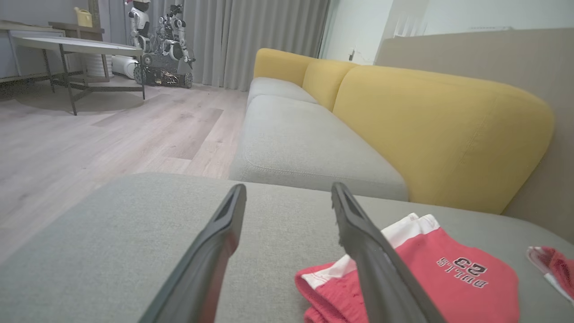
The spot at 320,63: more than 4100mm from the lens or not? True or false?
False.

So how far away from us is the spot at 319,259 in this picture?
About 29.0cm from the camera.

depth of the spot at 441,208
Looks like 51.7cm.

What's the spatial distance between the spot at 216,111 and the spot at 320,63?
Close to 112.7cm.

